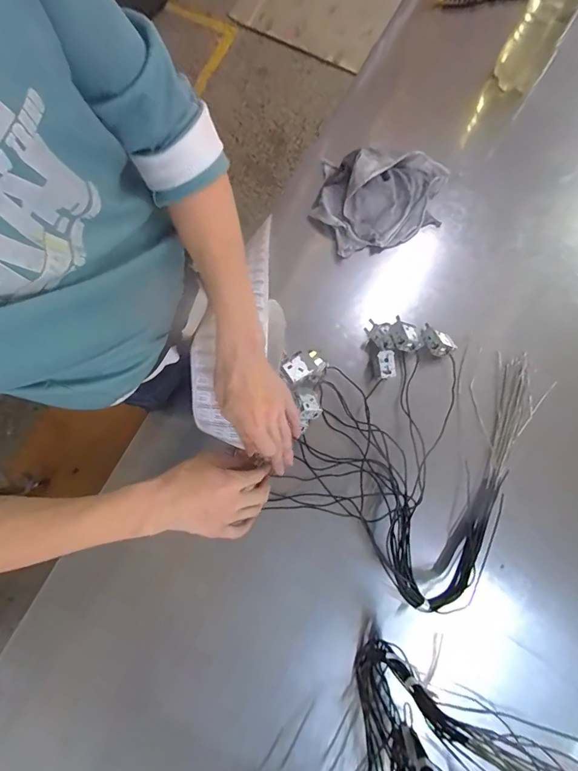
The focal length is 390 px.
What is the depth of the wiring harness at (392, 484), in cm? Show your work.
Endpoints: (519, 357), (424, 612)
Physical size: about 39.9 cm
Size in pixels = sqrt((519 - 424)^2 + (612 - 357)^2) = 272 px
Distance = focal length * physical size / size in pixels = 390 * 39.9 / 272 = 57.2 cm
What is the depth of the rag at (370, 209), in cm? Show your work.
Endpoints: (311, 220), (438, 220)
Physical size: about 20.8 cm
Size in pixels = 438 - 311 = 127 px
Distance = focal length * physical size / size in pixels = 390 * 20.8 / 127 = 63.9 cm
